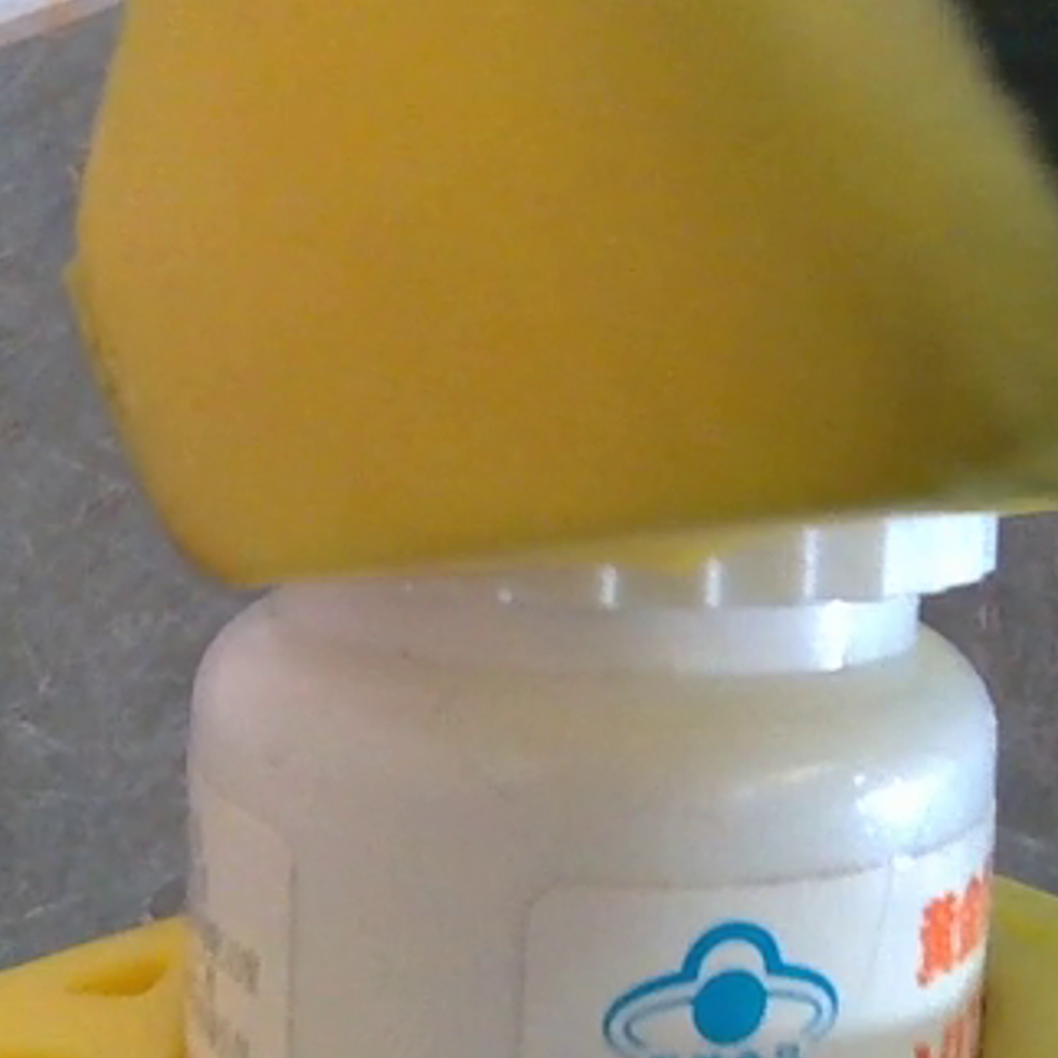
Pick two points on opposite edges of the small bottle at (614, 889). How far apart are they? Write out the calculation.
True size ≈ 4.1 cm
Edges: (191, 889), (990, 889)
Size in pixels = 990 - 191 = 799 px
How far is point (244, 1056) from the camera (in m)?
0.061
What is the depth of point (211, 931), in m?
0.063
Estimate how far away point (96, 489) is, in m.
0.385
